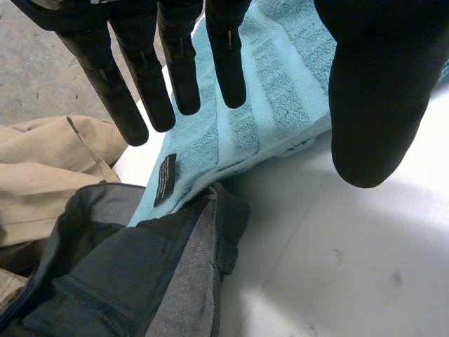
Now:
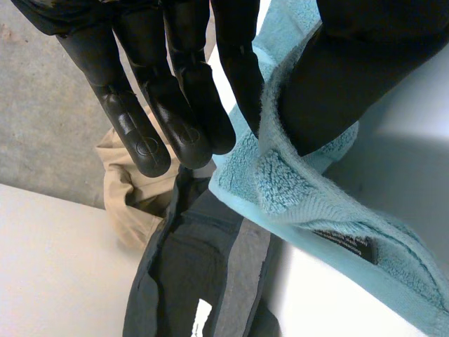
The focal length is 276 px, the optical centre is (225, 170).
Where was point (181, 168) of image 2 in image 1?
[74, 205]
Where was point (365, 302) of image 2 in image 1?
out of view
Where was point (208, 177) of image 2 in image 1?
[113, 224]
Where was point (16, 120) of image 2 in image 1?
out of view
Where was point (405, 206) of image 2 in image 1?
out of view
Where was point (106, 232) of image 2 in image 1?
out of view
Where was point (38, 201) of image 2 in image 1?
out of view
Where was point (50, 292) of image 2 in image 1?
out of view
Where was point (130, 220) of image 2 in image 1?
out of view
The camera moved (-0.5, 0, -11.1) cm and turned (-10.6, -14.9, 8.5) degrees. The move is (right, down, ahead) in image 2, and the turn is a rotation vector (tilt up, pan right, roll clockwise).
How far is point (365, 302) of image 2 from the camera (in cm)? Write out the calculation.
In image 1: out of view, so can't triangulate
Estimated depth ≈ 17.7 cm
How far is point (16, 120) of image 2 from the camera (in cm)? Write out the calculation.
In image 1: out of view, so can't triangulate
Estimated depth ≈ 61.0 cm
